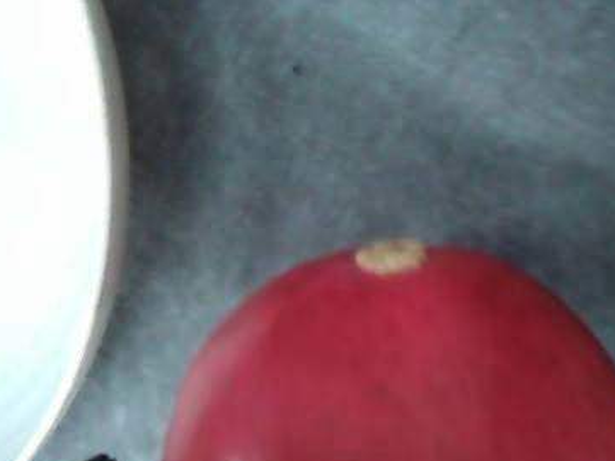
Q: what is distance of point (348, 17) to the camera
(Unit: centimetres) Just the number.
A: 16
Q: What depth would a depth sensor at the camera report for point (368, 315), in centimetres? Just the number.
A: 11
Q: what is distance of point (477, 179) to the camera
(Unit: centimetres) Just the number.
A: 15
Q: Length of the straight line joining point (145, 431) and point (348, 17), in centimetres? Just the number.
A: 11
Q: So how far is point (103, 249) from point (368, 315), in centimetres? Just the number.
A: 7
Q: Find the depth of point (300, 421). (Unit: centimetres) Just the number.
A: 10
